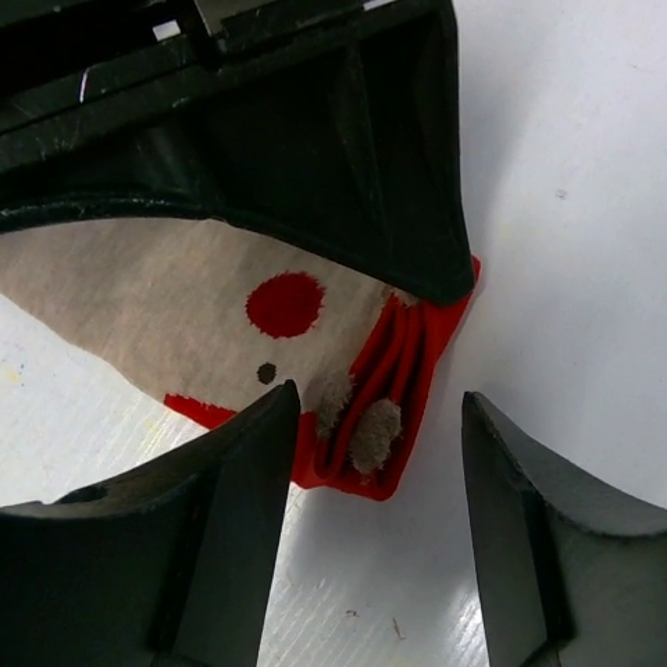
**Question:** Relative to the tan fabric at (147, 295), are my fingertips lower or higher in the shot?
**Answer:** lower

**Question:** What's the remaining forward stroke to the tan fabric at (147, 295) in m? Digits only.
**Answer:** 0.034

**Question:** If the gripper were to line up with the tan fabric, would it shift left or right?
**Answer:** left

